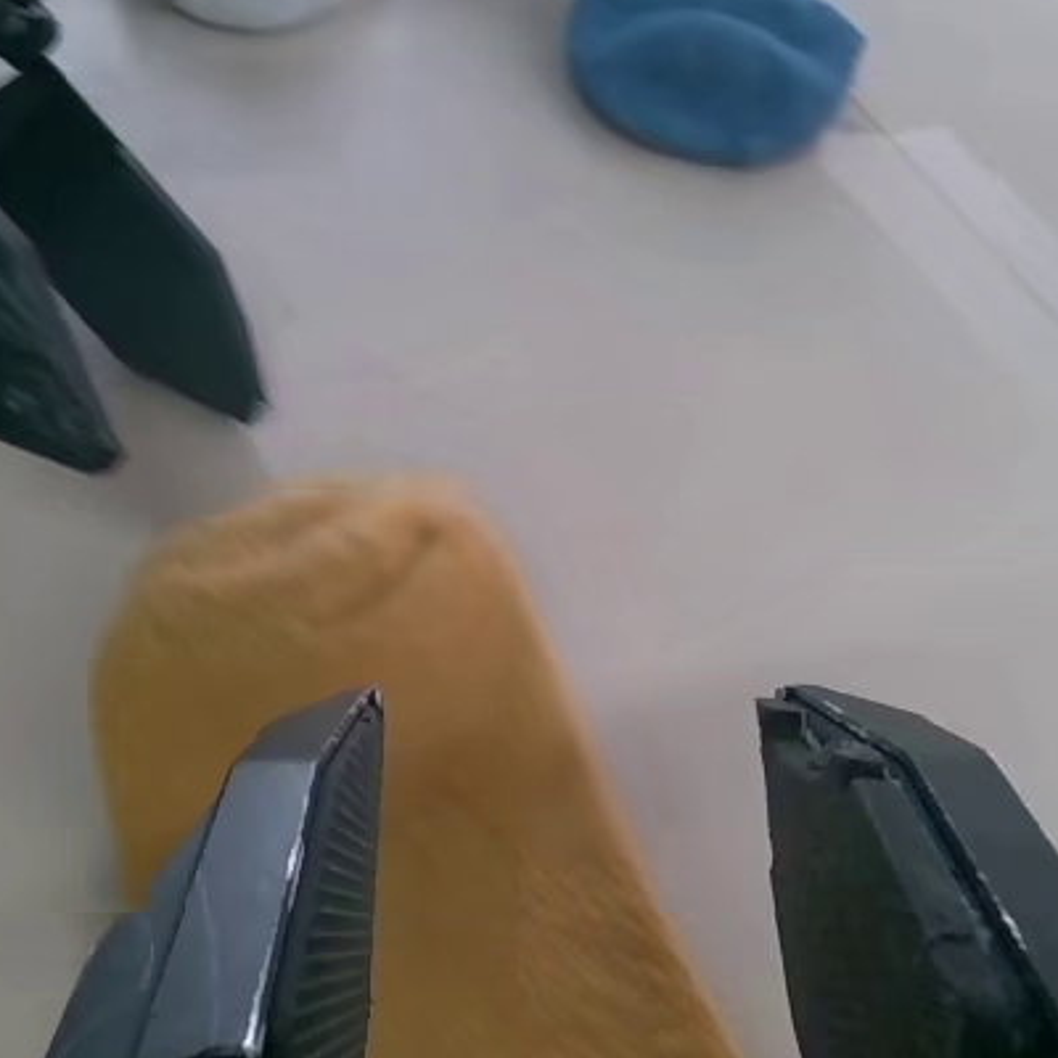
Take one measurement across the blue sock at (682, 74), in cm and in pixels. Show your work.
True size ≈ 7.7 cm
Opposite edges: (572, 74), (853, 74)
Size in the image = 853 - 572 = 281 px
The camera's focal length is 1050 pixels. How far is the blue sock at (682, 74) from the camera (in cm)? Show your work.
Distance from the camera = focal length · true size / size in the image = 1050 · 7.7 / 281 = 28.8 cm
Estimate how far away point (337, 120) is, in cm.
26.0
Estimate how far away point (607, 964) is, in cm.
14.7
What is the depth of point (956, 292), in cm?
27.2
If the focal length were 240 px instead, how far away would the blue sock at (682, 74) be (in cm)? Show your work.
Distance from the camera = focal length · true size / size in the image = 240 · 7.7 / 281 = 6.6 cm
